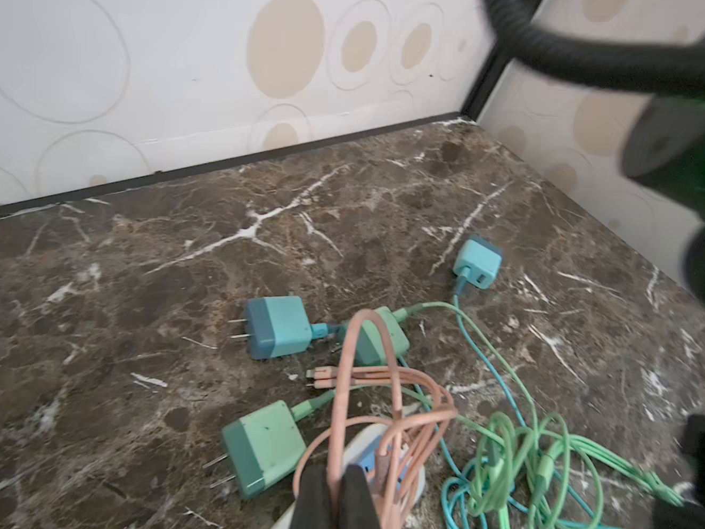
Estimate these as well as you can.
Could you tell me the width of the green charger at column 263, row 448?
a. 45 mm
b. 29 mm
a. 45 mm

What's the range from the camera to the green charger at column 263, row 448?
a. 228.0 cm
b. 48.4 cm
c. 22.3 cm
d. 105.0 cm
c. 22.3 cm

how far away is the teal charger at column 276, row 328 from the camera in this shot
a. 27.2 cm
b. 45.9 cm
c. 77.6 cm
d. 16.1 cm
a. 27.2 cm

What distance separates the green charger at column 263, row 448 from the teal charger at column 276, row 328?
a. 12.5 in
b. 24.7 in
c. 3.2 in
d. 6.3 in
c. 3.2 in

